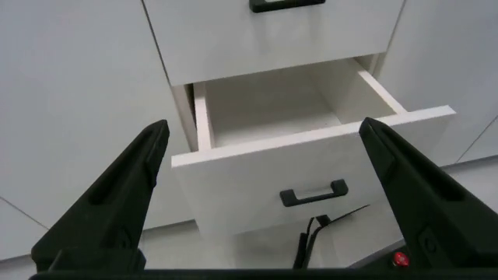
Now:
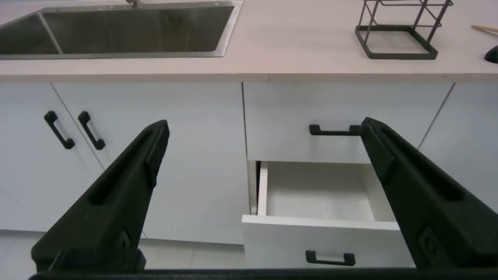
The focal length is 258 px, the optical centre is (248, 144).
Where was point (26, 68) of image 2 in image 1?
out of view
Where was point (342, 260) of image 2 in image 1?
[330, 191]
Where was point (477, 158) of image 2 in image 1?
[462, 26]
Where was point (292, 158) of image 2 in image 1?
[235, 69]
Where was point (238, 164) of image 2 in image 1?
[159, 97]
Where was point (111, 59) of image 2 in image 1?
out of view
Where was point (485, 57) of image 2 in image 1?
out of view
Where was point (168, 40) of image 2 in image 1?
out of view
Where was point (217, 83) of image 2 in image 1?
out of view
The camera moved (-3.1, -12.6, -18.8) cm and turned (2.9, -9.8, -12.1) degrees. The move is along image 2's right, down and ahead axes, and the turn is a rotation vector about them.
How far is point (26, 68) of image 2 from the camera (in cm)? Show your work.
Match in image 1: out of view, so can't triangulate
Depth ≈ 51.2 cm
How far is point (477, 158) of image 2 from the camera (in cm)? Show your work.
Match in image 1: (462, 26)
Lens distortion: small
Corrected for the turn = (462, 26) rotated by (-2.9, 9.8, 12.1) degrees = (568, 81)
Parallax in x = 568 − 477 = 91 px
Pixels from centre = 568 − 248 = 320 px
Depth = (focal length × move right − pixels from centre × move ahead) / parallax = (258 × (-3.1) − 320 × (-18.8)) / 91 = (-799.8 − (-6016)) / 91 = 5216.2 / 91 = 57.3 cm
